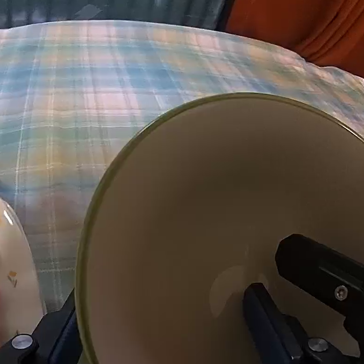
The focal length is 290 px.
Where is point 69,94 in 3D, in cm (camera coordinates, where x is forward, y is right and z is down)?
(25.7, -10.8, -8.8)

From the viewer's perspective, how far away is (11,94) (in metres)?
0.237

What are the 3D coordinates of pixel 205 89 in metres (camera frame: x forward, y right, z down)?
(0.331, 0.029, -0.110)

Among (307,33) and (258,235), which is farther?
(307,33)

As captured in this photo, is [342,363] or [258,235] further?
[258,235]

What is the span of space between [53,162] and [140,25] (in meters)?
0.324

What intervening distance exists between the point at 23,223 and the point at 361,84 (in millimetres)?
737

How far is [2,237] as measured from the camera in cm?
10.7

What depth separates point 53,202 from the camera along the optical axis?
17.3 centimetres

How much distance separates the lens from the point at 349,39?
501mm

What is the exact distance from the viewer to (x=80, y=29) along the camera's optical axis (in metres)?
0.370

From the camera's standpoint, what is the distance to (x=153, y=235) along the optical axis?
0.323 feet

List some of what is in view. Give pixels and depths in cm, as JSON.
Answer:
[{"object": "top bowl", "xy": [213, 212], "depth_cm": 11.6}, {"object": "cream flowered plate", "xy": [11, 240], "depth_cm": 10.8}, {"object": "tablecloth", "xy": [54, 86], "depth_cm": 26.1}]

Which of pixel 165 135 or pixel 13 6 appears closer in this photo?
pixel 165 135

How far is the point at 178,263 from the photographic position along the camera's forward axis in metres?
0.107

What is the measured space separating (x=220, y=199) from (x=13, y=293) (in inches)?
3.62

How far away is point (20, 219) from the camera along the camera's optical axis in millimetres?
157

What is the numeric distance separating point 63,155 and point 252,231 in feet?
0.491
